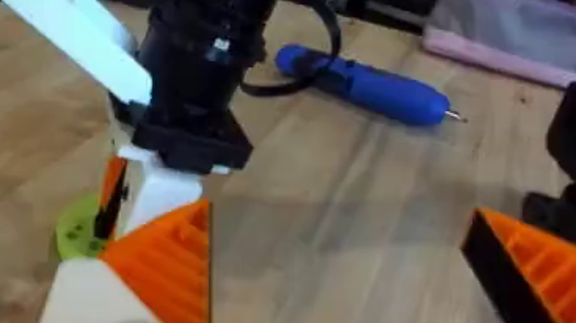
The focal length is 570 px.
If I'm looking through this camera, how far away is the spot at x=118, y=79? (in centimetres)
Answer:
28.0 centimetres
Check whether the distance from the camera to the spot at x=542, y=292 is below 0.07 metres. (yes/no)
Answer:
no
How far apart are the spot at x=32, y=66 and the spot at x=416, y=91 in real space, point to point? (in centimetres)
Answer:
43.4 centimetres
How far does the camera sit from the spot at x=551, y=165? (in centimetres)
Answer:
65.1 centimetres
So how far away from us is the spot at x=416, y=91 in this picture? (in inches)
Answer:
26.0 inches
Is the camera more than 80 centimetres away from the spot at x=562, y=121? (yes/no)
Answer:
no
